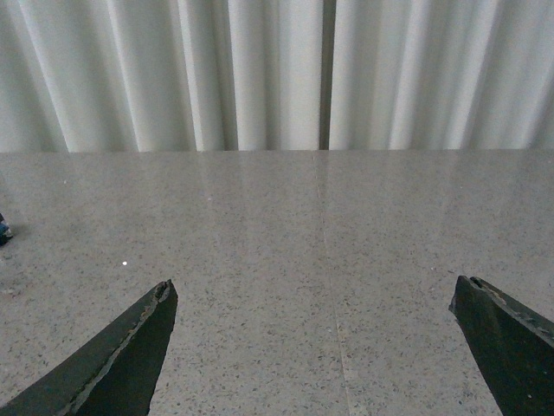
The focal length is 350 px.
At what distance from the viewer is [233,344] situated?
0.924 ft

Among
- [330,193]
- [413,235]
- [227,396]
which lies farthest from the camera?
[330,193]

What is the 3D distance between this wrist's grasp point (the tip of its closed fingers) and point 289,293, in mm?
238

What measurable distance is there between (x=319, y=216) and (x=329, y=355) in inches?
8.48

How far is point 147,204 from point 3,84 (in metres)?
0.44

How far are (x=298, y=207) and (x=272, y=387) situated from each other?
268 mm

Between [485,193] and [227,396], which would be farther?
[485,193]

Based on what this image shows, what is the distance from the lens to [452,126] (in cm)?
67.2

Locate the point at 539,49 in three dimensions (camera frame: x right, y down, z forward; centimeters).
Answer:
(45.7, -28.3, 59.6)

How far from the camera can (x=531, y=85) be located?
626 mm

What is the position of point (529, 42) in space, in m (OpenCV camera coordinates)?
(0.437, -0.295, 0.593)

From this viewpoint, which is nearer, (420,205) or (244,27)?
(420,205)

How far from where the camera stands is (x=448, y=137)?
2.241 feet

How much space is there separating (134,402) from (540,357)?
8.8 centimetres

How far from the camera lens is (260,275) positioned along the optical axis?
14.04 inches

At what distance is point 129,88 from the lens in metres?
0.63

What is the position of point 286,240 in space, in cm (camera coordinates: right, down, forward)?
(1.0, 3.4, 40.9)

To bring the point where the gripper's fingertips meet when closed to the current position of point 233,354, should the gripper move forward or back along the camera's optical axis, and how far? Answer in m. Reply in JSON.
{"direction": "forward", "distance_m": 0.172}

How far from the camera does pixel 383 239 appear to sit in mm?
409

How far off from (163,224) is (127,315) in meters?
0.38

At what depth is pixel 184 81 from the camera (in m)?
0.67

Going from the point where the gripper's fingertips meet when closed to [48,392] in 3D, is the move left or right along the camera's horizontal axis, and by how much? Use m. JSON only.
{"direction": "left", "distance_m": 0.048}

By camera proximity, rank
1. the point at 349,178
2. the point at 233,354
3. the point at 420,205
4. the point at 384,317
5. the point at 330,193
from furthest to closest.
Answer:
the point at 349,178, the point at 330,193, the point at 420,205, the point at 384,317, the point at 233,354

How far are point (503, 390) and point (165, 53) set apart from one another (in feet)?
2.31

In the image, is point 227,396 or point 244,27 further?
point 244,27

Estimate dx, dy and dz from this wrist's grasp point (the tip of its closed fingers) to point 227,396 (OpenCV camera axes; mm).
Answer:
(-43, 109, 143)

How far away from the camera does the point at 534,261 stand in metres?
0.37
